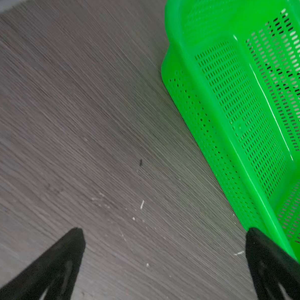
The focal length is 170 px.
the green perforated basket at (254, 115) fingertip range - 31.9cm.
